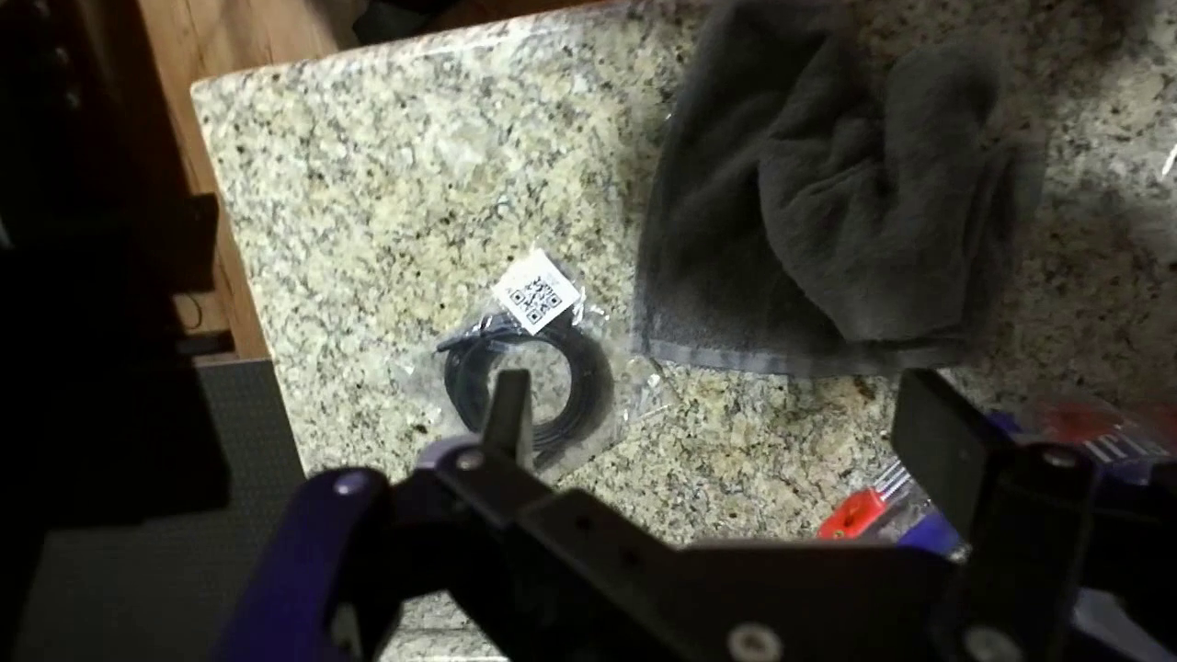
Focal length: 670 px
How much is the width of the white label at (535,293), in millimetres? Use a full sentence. From the image, the width of the white label at (535,293) is estimated at 53 millimetres.
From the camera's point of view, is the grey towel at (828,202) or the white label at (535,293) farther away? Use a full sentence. Measured from the camera, the farther of the white label at (535,293) and the grey towel at (828,202) is the white label.
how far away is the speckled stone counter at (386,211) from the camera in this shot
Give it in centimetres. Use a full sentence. Along the camera's viewing axis, the speckled stone counter at (386,211) is 55 centimetres out.
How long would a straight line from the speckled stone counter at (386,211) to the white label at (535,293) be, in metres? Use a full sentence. As the crow flies, the speckled stone counter at (386,211) to the white label at (535,293) is 0.14 metres.
